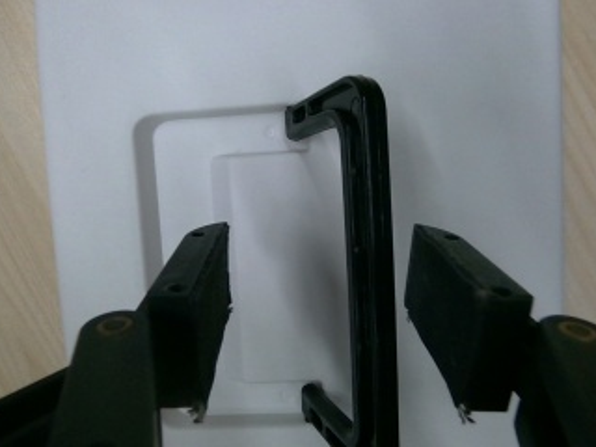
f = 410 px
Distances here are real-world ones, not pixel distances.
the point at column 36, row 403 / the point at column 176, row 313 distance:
2.5 cm
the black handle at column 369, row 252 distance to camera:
7.8 cm
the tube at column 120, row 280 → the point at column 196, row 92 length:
Not in this picture
